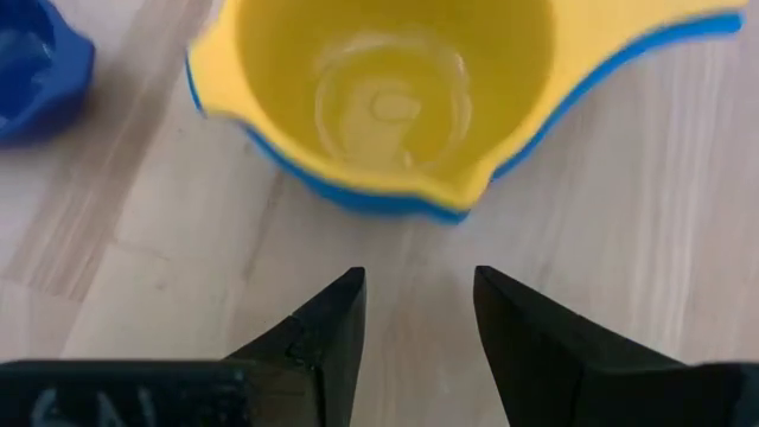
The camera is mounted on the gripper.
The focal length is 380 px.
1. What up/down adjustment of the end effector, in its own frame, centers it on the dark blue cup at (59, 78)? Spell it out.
five centimetres up
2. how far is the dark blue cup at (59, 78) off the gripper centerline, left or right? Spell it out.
ten centimetres to the left
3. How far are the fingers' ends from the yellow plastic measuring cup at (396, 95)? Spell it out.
six centimetres
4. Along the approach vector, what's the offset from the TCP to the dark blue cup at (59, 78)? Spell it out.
two centimetres
